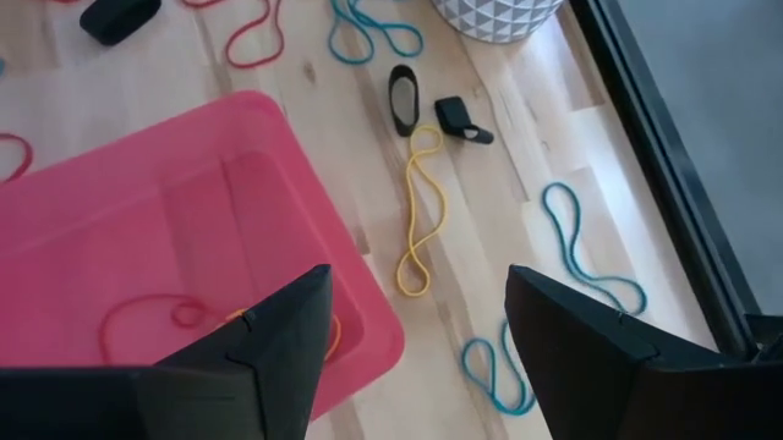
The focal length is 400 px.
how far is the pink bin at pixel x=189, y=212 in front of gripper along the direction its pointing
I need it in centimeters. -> That'd be 16.7cm.
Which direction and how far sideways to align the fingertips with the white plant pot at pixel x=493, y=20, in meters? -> My estimate is 0.077m right.
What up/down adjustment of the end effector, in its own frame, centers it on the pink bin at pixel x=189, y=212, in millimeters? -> It's 38mm down.
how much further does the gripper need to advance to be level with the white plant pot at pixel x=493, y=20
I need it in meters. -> Roughly 0.276m ahead of the tips.
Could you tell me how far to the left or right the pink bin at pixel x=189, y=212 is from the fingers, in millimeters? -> I'd say 152mm left.
